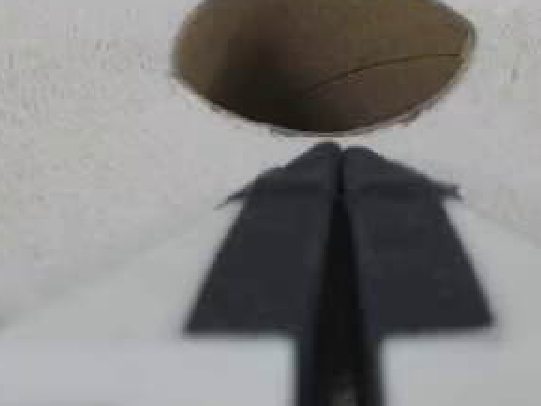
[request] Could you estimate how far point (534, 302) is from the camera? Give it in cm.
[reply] 7.6cm
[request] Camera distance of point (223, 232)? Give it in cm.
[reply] 8.8cm
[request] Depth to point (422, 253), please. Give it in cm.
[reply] 8.3cm
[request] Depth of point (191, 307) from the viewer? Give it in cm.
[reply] 7.7cm
